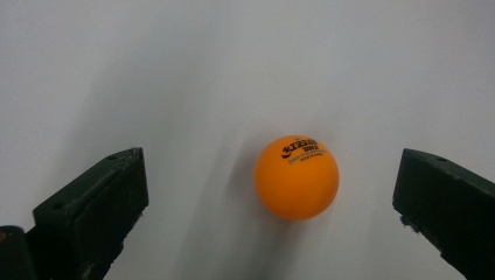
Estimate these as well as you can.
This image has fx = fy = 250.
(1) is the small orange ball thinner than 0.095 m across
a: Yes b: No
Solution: a
